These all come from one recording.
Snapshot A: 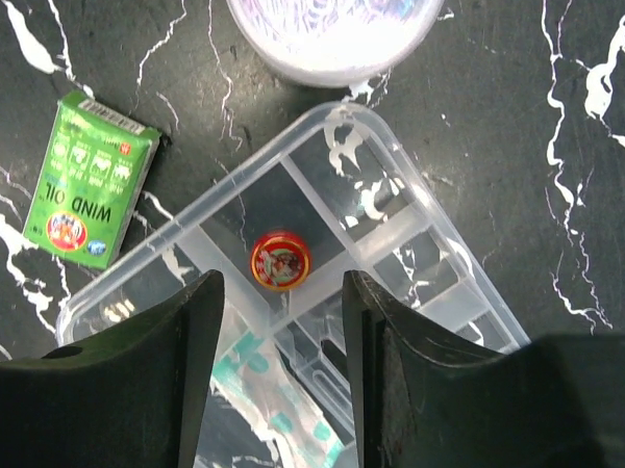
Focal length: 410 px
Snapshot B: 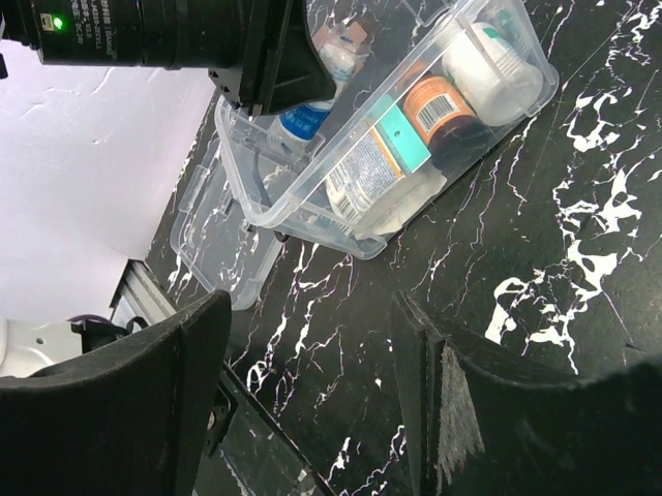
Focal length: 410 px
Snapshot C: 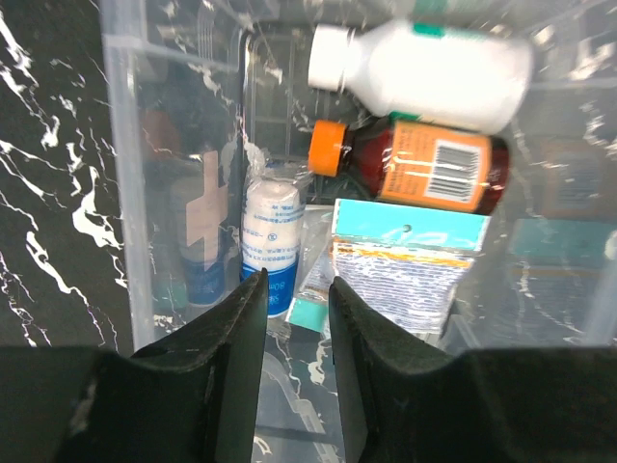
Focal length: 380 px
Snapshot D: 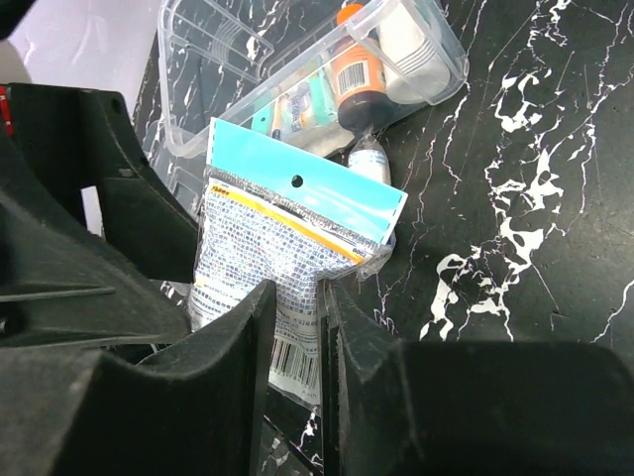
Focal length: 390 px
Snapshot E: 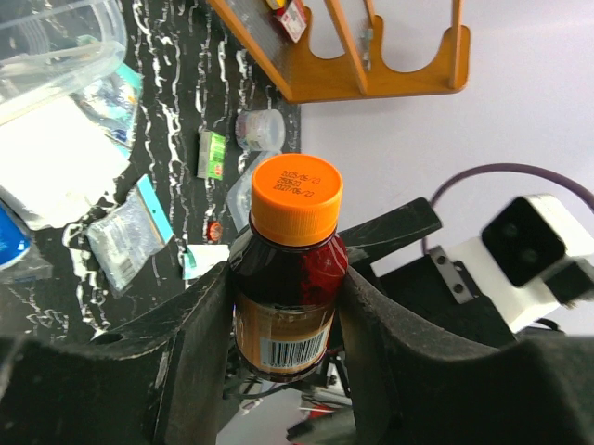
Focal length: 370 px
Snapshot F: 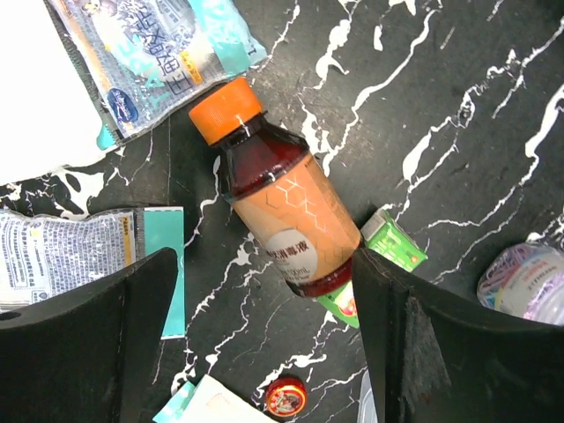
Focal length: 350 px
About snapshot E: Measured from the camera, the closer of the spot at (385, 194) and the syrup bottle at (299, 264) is the syrup bottle at (299, 264).
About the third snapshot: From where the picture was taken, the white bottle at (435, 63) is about 16.9 centimetres away.
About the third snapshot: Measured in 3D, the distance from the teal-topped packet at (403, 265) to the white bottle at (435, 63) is 10.1 centimetres.
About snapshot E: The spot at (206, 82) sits 46.3 centimetres from the camera.
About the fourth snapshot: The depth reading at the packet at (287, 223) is 14.3 centimetres.
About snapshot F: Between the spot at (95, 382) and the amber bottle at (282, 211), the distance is 8.6 centimetres.
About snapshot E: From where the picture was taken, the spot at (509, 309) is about 21.1 centimetres away.
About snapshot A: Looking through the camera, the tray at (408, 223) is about 18.1 centimetres away.
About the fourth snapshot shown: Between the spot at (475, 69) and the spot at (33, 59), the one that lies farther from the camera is the spot at (33, 59).
